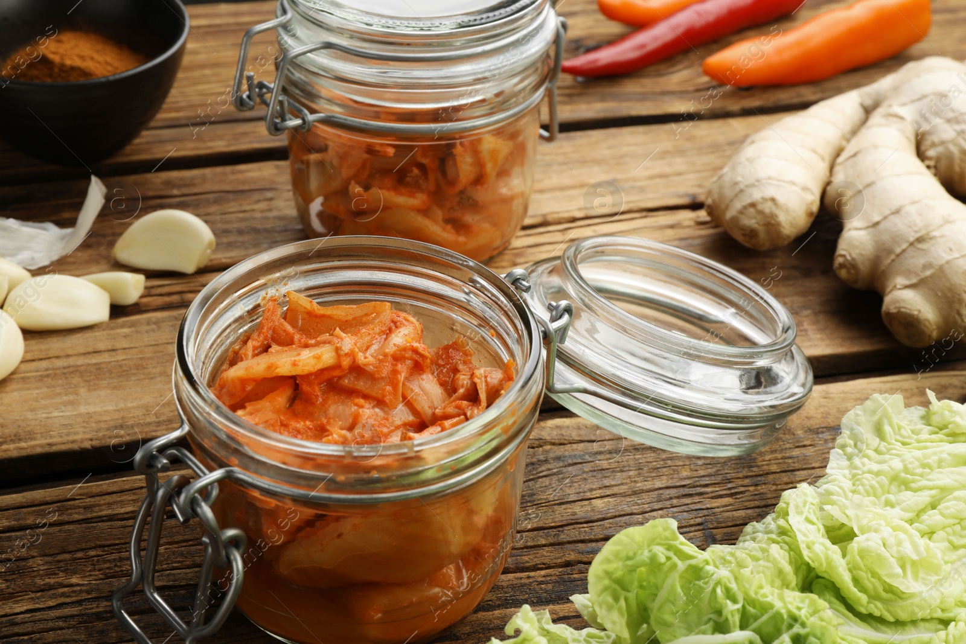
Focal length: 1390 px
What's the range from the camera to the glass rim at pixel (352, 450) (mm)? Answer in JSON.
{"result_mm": 309}
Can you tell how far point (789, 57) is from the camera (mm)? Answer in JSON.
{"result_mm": 590}
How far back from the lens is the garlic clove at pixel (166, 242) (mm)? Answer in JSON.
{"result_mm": 462}
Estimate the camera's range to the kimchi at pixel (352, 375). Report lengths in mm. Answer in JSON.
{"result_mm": 348}
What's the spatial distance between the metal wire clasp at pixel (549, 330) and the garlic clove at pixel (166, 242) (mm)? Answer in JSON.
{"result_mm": 163}
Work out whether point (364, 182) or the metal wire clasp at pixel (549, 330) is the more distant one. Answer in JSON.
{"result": "point (364, 182)"}
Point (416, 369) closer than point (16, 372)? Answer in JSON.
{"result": true}
